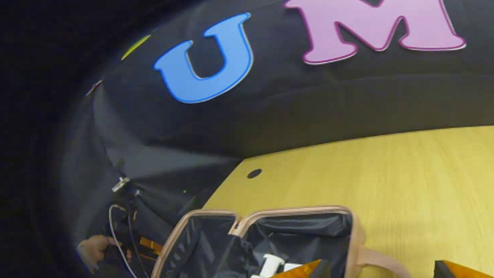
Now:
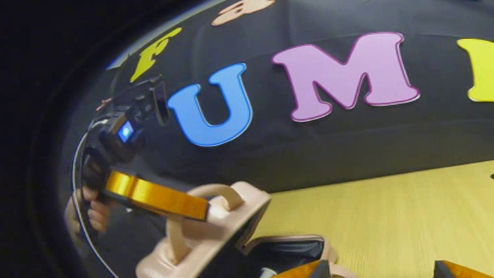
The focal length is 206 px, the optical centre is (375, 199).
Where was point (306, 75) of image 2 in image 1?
[326, 16]
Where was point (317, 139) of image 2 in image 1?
[337, 85]
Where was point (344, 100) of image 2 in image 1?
[374, 42]
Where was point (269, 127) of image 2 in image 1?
[274, 72]
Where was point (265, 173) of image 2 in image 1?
[269, 126]
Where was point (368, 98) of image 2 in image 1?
[405, 41]
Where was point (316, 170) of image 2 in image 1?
[331, 121]
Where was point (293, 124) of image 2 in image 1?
[305, 68]
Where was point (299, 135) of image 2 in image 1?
[313, 80]
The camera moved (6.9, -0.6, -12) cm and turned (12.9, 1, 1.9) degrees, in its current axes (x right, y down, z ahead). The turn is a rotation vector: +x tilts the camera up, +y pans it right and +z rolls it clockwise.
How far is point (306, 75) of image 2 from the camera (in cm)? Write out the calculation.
Match in image 1: (326, 16)
Lens distortion: too large to triangulate
Estimated depth ≈ 45.7 cm
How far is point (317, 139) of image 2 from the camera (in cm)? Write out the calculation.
Match in image 1: (337, 85)
Lens distortion: too large to triangulate
Estimated depth ≈ 61.8 cm
